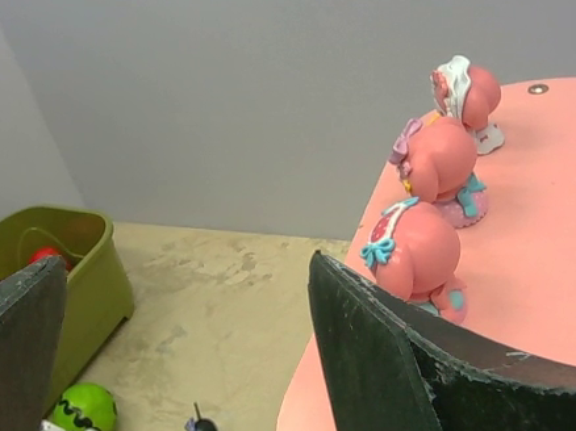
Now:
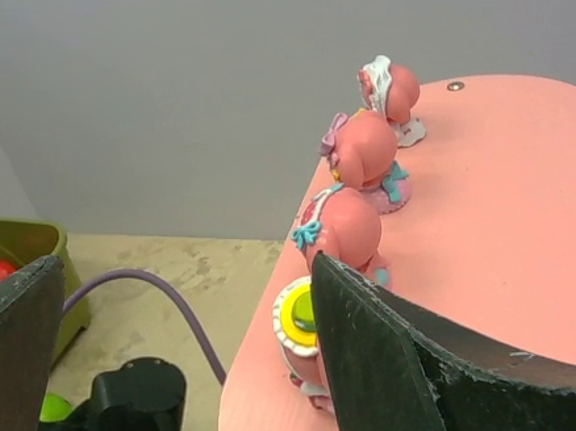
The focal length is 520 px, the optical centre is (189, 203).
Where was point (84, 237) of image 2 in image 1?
[131, 226]
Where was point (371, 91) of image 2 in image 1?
[446, 94]
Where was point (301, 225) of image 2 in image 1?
[372, 241]
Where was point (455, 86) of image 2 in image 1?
[538, 88]
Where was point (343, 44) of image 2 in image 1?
[408, 38]
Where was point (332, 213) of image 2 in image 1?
[406, 231]
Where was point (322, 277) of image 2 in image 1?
on the gripper
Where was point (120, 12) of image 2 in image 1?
[174, 1]
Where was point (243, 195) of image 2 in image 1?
[293, 191]
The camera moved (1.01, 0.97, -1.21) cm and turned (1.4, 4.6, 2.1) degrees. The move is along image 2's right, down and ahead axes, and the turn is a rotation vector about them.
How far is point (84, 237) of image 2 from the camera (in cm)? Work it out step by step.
Match in image 1: (131, 226)
Lens distortion: small
With the camera's turn undone = (131, 226) rotated by (-1.4, -4.6, -2.1) degrees = (89, 242)
Shift in x = 89 − 84 = 5 px, too small to triangulate
Depth ≈ 109.8 cm
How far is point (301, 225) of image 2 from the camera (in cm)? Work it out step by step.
Match in image 1: (372, 241)
Lens distortion: small
With the camera's turn undone = (372, 241) rotated by (-1.4, -4.6, -2.1) degrees = (328, 247)
Shift in x = 328 − 301 = 27 px
Pixels from centre = 328 − 189 = 139 px
Depth = (focal length × move right − pixels from centre × move ahead) / shift = (520 × 1.01 − 139 × (-1.21)) / 27 = (525.2 − (-168.19)) / 27 = 693.39 / 27 = 25.7 cm
